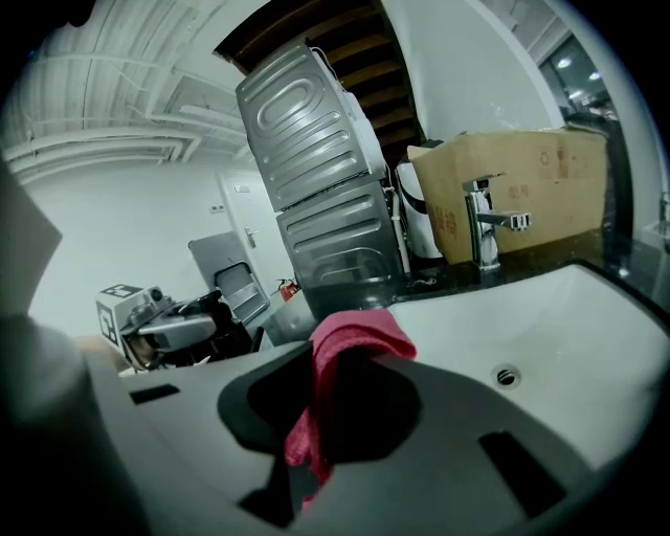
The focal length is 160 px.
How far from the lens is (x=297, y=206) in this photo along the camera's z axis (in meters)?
0.666

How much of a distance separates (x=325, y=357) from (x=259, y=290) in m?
2.071

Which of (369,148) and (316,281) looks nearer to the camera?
(369,148)

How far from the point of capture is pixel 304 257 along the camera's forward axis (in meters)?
0.753

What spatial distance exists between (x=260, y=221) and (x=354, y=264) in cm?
226.4

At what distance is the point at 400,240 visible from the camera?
57.3cm

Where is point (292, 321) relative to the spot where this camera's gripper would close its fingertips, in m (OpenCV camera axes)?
(-0.069, 0.067, 0.229)

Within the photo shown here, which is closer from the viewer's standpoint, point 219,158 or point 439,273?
point 439,273

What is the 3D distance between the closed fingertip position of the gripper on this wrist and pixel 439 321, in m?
0.195

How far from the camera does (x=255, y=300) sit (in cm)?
187.1

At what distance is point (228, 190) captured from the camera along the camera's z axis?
1.975m

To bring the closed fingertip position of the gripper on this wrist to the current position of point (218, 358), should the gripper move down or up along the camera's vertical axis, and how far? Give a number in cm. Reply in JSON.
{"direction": "down", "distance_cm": 4.8}

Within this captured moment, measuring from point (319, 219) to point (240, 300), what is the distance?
1532 mm

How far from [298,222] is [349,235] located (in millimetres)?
236

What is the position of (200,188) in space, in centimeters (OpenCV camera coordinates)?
(-164.0, -102.3, 160.7)

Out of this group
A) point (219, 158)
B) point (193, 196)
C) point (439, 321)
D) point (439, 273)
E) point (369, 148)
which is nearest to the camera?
point (439, 321)

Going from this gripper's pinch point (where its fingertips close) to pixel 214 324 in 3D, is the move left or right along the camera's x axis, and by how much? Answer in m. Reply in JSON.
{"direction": "left", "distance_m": 0.104}

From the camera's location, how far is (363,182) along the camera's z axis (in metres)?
0.536

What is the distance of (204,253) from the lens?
1.436 metres

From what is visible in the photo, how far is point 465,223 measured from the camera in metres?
0.322

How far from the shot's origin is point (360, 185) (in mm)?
543

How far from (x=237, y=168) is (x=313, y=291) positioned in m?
2.747

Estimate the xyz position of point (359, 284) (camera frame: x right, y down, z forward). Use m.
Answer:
(0.084, 0.043, 0.399)

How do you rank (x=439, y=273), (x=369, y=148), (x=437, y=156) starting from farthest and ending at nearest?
(x=369, y=148) → (x=437, y=156) → (x=439, y=273)

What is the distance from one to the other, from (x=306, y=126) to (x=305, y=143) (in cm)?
8.0

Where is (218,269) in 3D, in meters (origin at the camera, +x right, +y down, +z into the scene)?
(-1.189, 0.022, 1.540)
